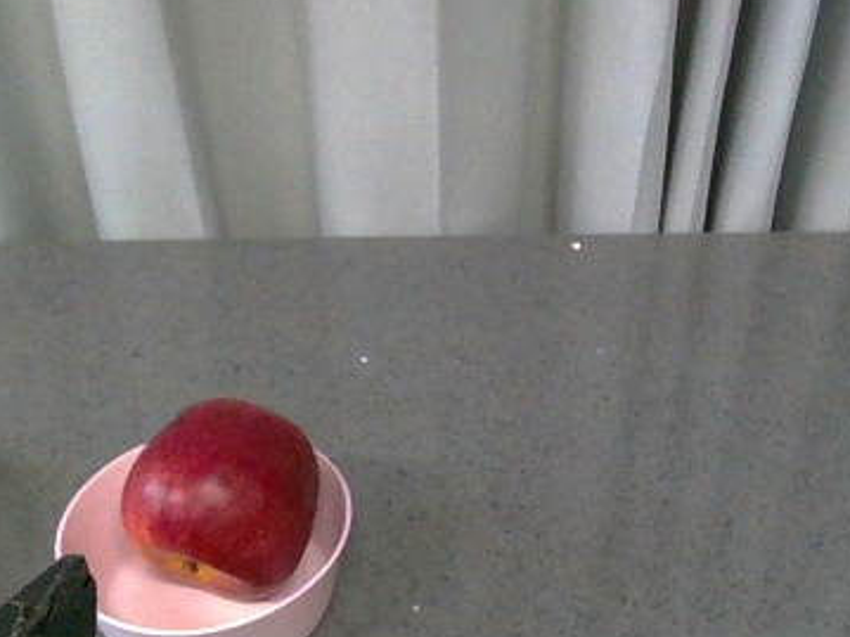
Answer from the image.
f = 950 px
To grasp the apple seen at (221, 491), what opening width is needed in millimeters? -> 75 millimeters
